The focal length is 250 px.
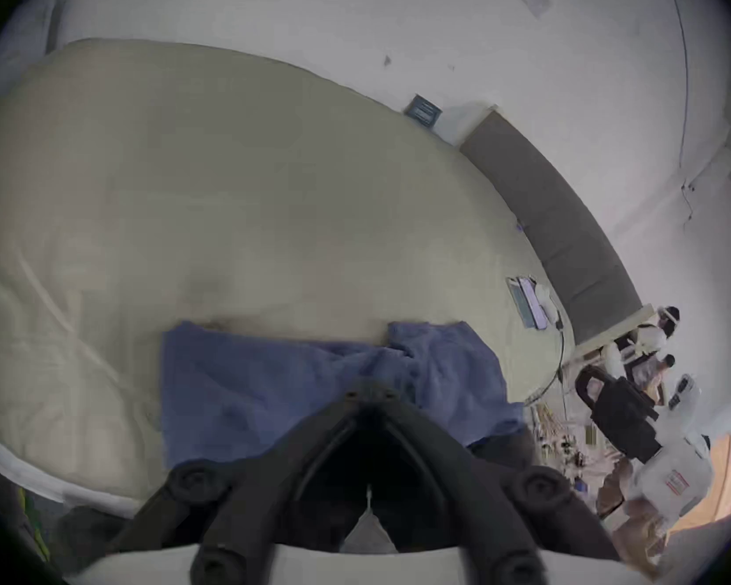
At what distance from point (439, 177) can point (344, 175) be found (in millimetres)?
403

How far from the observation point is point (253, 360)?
0.615 feet

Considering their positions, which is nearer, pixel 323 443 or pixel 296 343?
pixel 323 443

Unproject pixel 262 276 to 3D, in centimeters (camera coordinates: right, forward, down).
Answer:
(-10.5, 24.2, -1.5)

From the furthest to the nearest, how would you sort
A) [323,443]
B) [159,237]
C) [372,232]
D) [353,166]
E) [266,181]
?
[353,166], [372,232], [266,181], [159,237], [323,443]

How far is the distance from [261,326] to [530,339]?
0.596m

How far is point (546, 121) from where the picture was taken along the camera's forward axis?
1.066 m

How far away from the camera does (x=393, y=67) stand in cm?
77.0

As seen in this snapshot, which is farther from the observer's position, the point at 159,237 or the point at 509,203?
the point at 509,203

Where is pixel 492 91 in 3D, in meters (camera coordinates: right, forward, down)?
(0.662, 0.899, -1.042)

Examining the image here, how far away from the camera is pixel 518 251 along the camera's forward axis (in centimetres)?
73.2

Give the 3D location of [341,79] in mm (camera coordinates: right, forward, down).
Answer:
(-109, 787, -888)

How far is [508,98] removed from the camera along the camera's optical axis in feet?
3.061

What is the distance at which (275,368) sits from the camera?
0.630 feet

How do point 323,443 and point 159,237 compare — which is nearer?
point 323,443

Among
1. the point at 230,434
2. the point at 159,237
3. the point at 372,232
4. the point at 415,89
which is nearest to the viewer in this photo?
the point at 230,434

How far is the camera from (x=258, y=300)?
228mm

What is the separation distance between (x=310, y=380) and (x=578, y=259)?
0.927 meters

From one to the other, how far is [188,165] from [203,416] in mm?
289

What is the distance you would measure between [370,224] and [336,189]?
81 mm

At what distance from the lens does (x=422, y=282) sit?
0.381 meters

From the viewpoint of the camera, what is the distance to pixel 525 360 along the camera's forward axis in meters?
0.466

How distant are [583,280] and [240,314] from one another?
37.83 inches
